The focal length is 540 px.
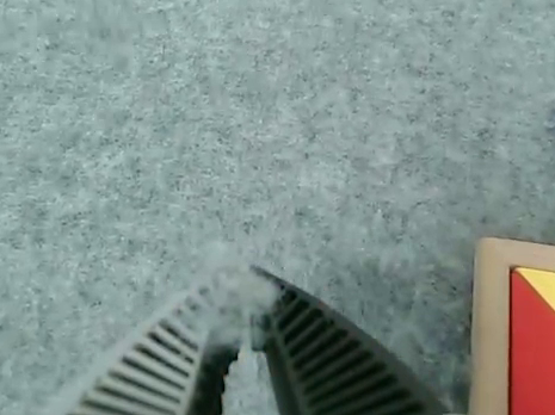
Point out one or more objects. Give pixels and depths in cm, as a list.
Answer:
- tray (492,324): 16.9 cm

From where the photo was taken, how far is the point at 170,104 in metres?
0.208

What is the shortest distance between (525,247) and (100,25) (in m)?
0.182

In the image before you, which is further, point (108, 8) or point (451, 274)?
point (108, 8)

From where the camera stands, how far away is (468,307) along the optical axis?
178 millimetres

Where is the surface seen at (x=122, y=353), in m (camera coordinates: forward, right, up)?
(0.096, -0.027, -0.025)

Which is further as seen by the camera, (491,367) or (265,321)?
(491,367)

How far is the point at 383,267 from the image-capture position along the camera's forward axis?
18.3cm

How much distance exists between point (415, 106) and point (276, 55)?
60 mm

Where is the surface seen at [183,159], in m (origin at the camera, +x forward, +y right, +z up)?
(0.198, -0.034, 0.018)

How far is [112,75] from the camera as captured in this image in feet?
0.697

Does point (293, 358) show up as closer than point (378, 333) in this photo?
Yes

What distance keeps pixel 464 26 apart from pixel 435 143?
64mm

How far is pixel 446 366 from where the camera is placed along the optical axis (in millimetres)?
171

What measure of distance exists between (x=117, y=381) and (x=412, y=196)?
132 millimetres

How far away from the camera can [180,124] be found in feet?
0.670

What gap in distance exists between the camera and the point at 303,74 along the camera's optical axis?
0.215m

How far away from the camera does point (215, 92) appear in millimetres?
211
